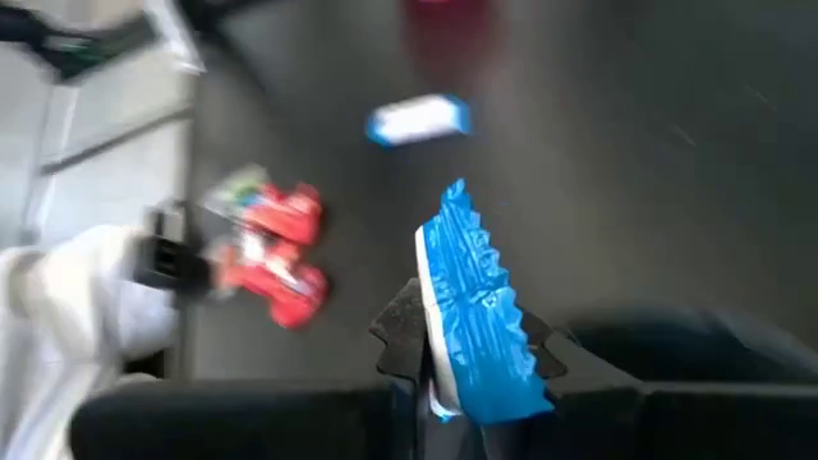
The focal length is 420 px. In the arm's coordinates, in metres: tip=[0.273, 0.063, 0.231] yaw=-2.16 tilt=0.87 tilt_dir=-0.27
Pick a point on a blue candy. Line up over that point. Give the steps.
Blue candy: at (476, 307)
Spot straight below the gripper: (446, 297)
Error right in the image: about 0.013 m
Error up in the image: about -0.012 m
Image right, in the arm's axes = (cos(yaw), sin(yaw)) = (cos(-2.16), sin(-2.16)) = (-0.556, -0.831)
Image up, in the arm's axes = (-sin(yaw), cos(yaw)) = (0.831, -0.556)
Move = error right * image right + error up * image up = 0.013 * (-0.556, -0.831) + (-0.012) * (0.831, -0.556) = (-0.017, -0.004) m
Target = tip + move = (0.273, 0.063) + (-0.017, -0.004) = (0.256, 0.059) m
Length of the move = sqrt((-0.017)^2 + (-0.004)^2) = 0.017 m
Already lined up (within 0.02 m)? 0.017 < 0.02, so yes
